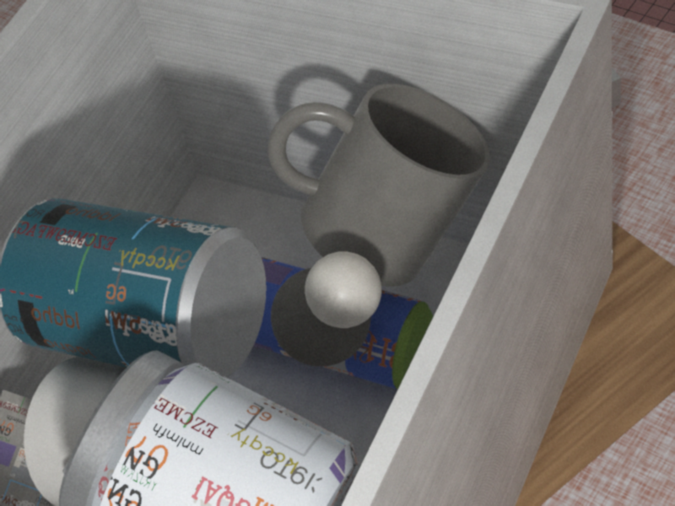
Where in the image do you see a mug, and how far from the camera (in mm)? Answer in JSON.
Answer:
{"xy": [382, 182], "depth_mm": 721}

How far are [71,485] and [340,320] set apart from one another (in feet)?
0.671

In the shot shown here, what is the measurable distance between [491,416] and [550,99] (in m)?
0.153

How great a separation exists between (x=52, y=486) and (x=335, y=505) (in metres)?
0.167

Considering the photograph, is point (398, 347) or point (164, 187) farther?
point (164, 187)

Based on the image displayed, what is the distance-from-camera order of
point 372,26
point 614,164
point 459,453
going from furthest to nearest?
1. point 614,164
2. point 372,26
3. point 459,453

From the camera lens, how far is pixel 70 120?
791 mm

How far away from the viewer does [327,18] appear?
761mm

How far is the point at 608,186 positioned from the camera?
2.547 ft

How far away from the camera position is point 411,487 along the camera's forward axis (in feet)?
1.858

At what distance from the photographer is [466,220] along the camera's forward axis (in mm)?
852

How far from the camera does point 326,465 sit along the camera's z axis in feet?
1.749

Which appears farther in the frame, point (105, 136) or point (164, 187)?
point (164, 187)

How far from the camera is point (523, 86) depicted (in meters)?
0.736

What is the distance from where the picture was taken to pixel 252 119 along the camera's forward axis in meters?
0.866

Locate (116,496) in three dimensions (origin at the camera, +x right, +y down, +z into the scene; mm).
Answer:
(-85, 94, 530)

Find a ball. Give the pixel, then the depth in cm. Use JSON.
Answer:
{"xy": [342, 289], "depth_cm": 69.8}

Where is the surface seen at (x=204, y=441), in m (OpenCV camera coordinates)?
(-0.051, 0.073, 0.530)

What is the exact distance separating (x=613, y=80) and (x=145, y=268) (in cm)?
41.6
